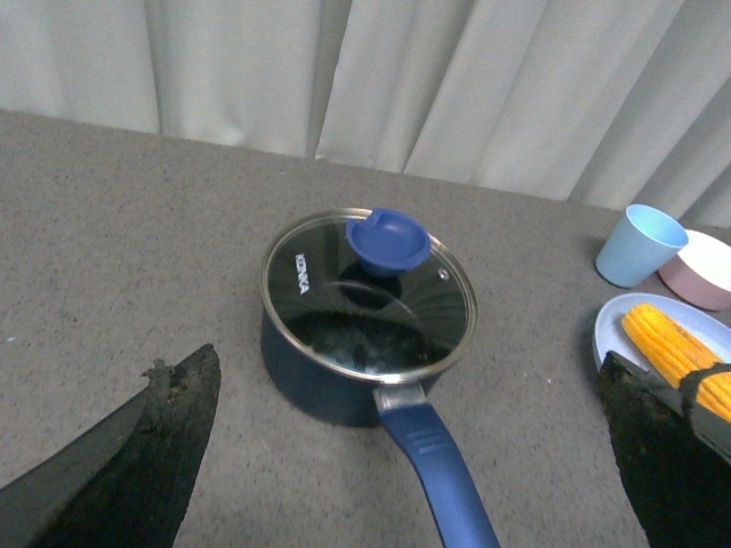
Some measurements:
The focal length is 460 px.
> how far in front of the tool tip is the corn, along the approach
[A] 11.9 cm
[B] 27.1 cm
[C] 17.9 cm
[B] 27.1 cm
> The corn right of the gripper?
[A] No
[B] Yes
[B] Yes
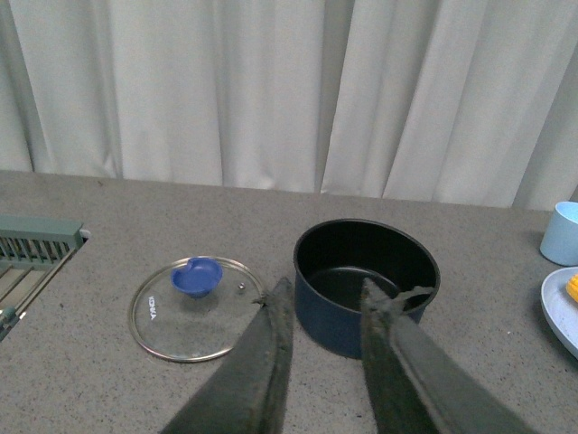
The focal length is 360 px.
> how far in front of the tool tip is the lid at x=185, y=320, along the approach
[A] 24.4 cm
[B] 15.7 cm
[A] 24.4 cm
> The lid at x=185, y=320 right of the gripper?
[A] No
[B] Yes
[A] No
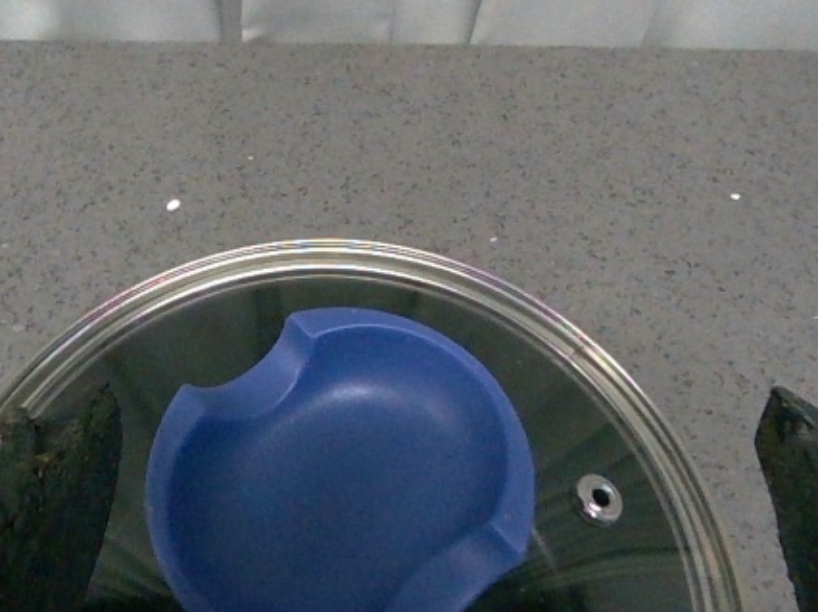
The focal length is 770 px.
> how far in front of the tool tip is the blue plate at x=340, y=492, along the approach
1.0 cm
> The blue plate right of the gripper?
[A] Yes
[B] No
[B] No
